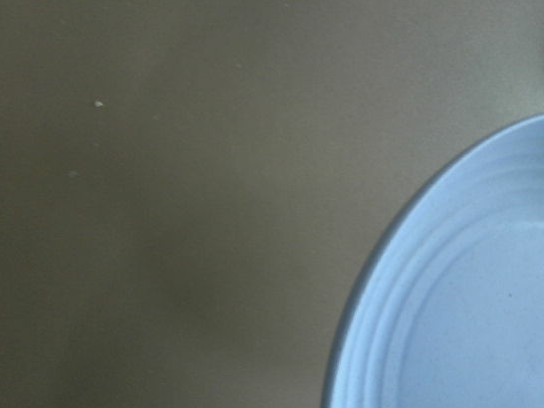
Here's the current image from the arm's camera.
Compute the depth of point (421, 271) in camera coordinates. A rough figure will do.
Approximately 18 centimetres
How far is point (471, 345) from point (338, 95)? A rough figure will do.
Approximately 14 centimetres
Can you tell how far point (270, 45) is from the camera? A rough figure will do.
Approximately 24 centimetres
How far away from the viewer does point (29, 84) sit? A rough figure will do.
Approximately 20 centimetres
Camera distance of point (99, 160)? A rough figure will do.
Approximately 22 centimetres
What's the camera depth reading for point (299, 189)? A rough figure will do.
Approximately 25 centimetres
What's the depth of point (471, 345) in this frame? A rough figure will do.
Approximately 19 centimetres
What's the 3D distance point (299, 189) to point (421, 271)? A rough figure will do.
Approximately 9 centimetres
